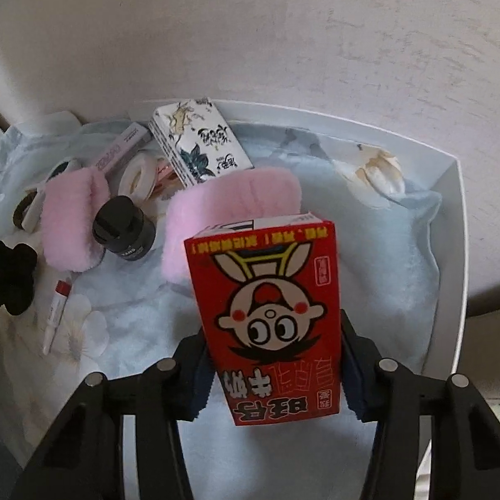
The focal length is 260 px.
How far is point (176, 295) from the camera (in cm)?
13.4
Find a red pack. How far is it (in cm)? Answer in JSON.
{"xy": [264, 278], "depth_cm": 7.7}
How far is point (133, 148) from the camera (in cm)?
17.4
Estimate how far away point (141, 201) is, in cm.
15.4
